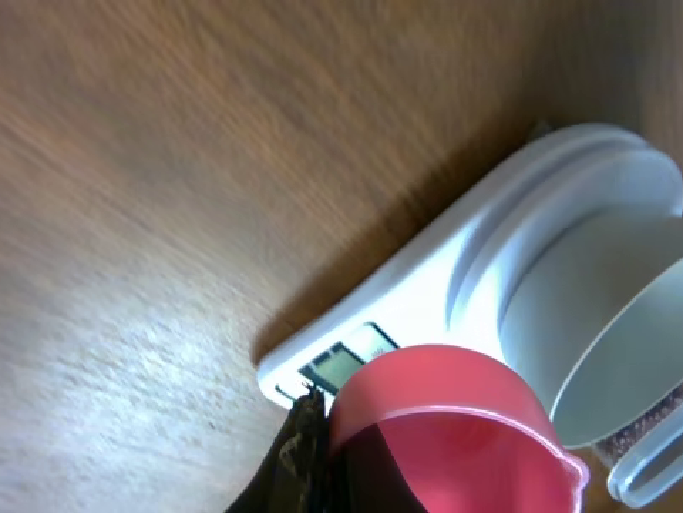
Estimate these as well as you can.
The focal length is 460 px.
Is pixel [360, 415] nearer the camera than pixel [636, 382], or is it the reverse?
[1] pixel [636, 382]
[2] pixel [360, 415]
[2]
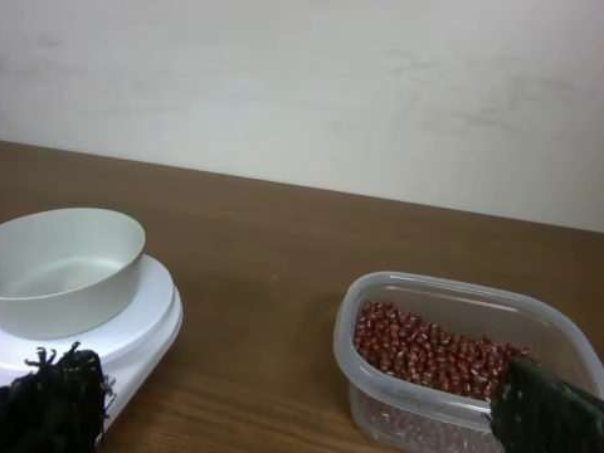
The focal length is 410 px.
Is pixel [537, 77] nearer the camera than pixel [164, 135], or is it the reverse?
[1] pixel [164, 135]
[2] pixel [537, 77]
[2]
